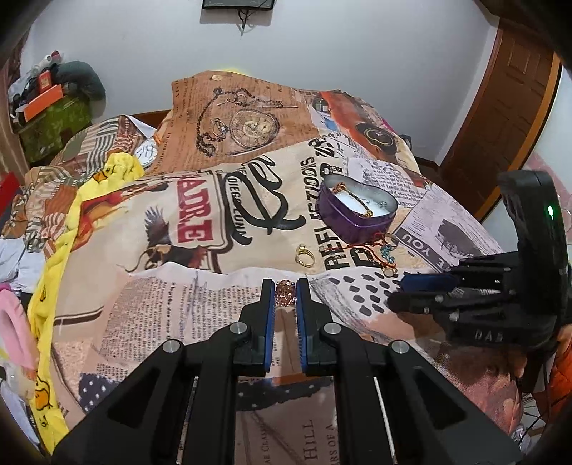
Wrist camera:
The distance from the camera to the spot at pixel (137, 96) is 996 millimeters.
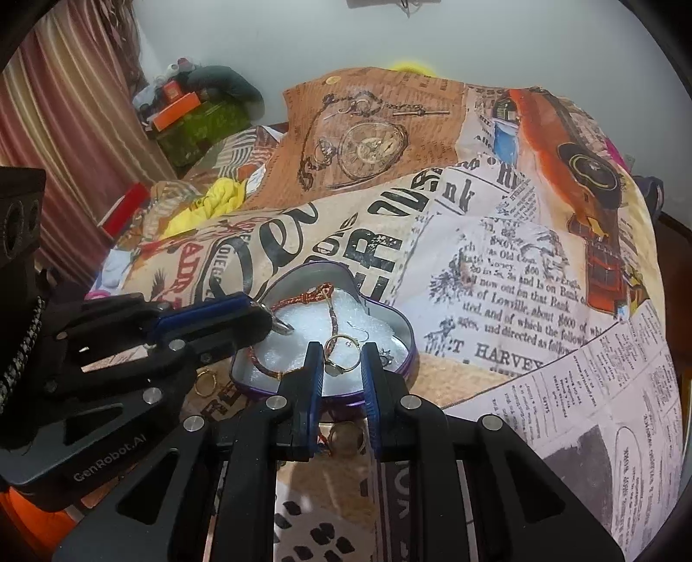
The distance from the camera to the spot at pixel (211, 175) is 860 millimeters.
